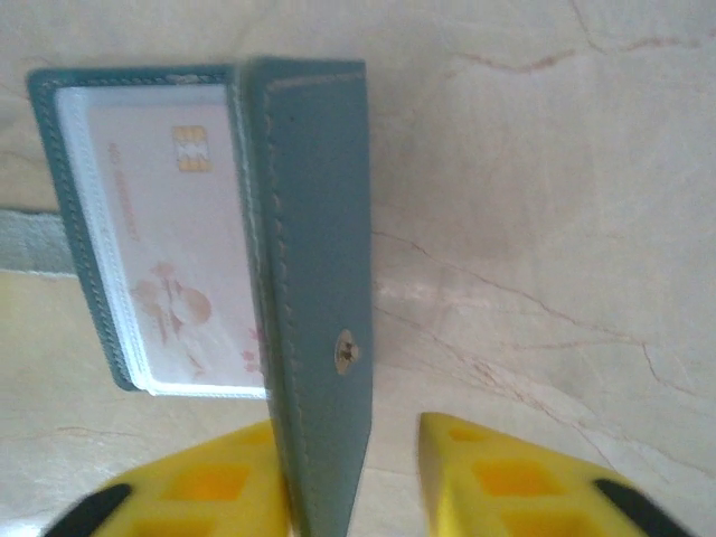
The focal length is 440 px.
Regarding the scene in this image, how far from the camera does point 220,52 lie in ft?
0.37

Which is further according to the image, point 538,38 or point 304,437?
point 538,38

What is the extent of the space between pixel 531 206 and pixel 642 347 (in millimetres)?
60

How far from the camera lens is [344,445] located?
0.313ft

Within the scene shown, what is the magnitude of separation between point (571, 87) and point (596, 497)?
0.09 meters

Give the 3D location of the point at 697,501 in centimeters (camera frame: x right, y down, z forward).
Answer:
(12.4, 8.3, 15.7)

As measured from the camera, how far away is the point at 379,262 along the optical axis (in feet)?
0.43

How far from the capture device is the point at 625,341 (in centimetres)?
13.4

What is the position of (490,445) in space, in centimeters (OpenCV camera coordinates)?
(2.3, 3.0, 7.3)

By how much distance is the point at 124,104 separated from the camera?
0.11 m

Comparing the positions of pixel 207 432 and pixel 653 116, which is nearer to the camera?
pixel 653 116

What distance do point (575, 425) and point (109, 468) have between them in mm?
182

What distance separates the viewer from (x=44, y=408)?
0.17m

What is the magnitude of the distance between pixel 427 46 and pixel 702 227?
0.09 m

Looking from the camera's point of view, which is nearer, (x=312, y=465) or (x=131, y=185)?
(x=312, y=465)

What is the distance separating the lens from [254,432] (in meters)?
0.08

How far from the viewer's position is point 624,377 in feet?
0.46
